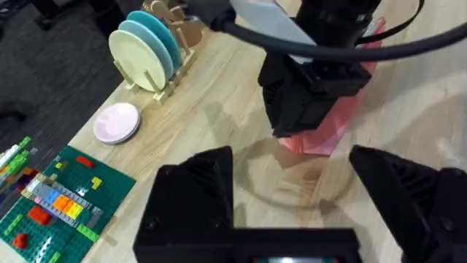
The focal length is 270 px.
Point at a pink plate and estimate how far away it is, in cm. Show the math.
Location: (117, 120)
Edges: (95, 134), (138, 112)
Size in the image = sqrt((138 - 95)^2 + (134 - 112)^2) = 48 px
True size: about 7.9 cm
Distance = focal length * true size / size in the image = 270 * 7.9 / 48 = 44.4 cm
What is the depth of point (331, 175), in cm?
35.9
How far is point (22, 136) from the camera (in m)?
1.657
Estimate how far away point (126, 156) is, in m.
0.431
